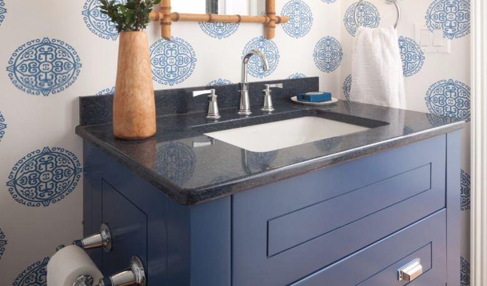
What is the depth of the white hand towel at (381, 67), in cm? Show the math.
Endpoints: (377, 27), (377, 105)
Actual size ≈ 29.8 cm
Size in the image = 105 − 27 = 78 px
Focal length ≈ 440 px
Depth = focal length × actual size / size in the image = 440 × 29.8 / 78 = 168.1 cm
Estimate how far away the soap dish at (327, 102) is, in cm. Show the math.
Endpoints: (290, 98), (338, 100)
Actual size ≈ 18.2 cm
Size in the image = √((338 − 290)² + (100 − 98)²) = 48 px
Depth = focal length × actual size / size in the image = 440 × 18.2 / 48 = 166.8 cm
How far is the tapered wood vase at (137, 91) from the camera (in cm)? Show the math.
Endpoints: (134, 31), (134, 139)
Actual size ≈ 26.9 cm
Size in the image = 139 − 31 = 108 px
Depth = focal length × actual size / size in the image = 440 × 26.9 / 108 = 109.6 cm
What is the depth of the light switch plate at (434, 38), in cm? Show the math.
Endpoints: (414, 39), (450, 40)
Actual size ≈ 13.6 cm
Size in the image = √((450 − 414)² + (40 − 39)²) = 36 px
Depth = focal length × actual size / size in the image = 440 × 13.6 / 36 = 166.2 cm
